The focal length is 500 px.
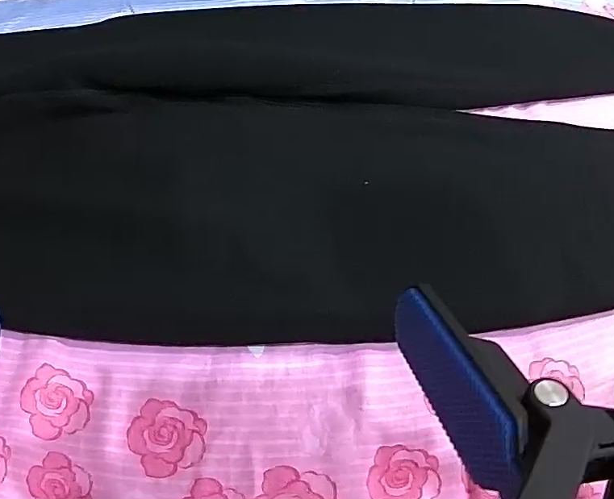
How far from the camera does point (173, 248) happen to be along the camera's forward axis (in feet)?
0.920

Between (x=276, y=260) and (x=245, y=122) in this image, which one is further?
(x=245, y=122)

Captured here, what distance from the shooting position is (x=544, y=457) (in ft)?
0.219

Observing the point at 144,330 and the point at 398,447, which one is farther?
the point at 144,330

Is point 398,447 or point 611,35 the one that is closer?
point 398,447

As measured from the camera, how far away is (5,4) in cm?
49.8

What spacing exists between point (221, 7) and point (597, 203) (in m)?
0.418

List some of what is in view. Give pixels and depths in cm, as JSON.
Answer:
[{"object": "smooth rose-printed cotton sheet", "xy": [198, 471], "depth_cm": 21.3}]

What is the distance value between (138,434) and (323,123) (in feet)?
0.780

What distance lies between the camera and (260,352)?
25.5 centimetres

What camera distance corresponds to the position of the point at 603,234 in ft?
0.988

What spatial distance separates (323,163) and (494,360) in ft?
0.811

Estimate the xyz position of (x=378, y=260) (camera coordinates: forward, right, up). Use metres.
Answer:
(0.285, 0.041, -0.007)

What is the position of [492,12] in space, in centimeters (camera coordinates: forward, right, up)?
(45.7, 20.8, 23.3)

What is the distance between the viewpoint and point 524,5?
0.474 metres

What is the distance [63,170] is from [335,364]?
217mm

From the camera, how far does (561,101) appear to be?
1.307ft

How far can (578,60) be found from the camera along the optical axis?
416 millimetres
